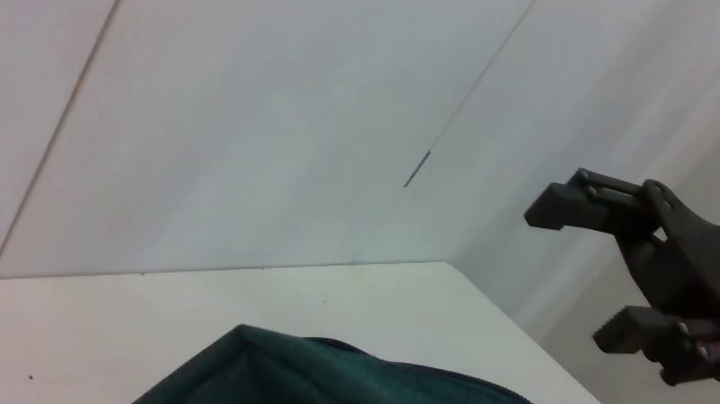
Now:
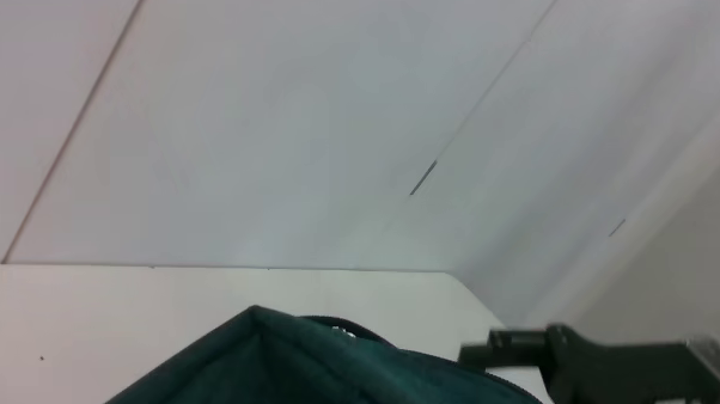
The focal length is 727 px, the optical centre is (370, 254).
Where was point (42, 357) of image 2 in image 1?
[35, 376]
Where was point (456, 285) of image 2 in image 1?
[453, 273]
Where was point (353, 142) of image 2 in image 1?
[344, 137]
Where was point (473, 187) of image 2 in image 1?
[467, 175]
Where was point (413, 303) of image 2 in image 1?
[410, 295]
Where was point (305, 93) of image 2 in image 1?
[293, 91]
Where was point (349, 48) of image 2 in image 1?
[336, 42]
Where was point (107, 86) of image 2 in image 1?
[87, 94]
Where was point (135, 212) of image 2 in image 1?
[123, 219]
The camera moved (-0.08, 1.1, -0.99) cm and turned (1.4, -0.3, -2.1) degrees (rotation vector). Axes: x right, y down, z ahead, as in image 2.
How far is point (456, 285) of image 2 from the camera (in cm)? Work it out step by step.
Match in image 1: (453, 273)
Lens distortion: small
Without the rotation = (453, 273) rotated by (-1.4, 0.3, 2.1) degrees = (456, 294)
Disparity in y = 294 - 285 = 9 px, too small to triangulate
Depth ≈ 93.2 cm
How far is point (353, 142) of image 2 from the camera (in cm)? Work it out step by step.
Match in image 1: (344, 137)
Lens distortion: small
Without the rotation = (344, 137) rotated by (-1.4, 0.3, 2.1) degrees = (352, 154)
Disparity in y = 154 - 142 = 12 px
Pixels from centre = 154 - 254 = -100 px
Depth = (focal length · move down - pixels from centre · move ahead) / disparity = (727 · 1.1 - (-100) · (-0.99)) / 12 = (799.7 - 99) / 12 = 700.7 / 12 = 58.4 cm
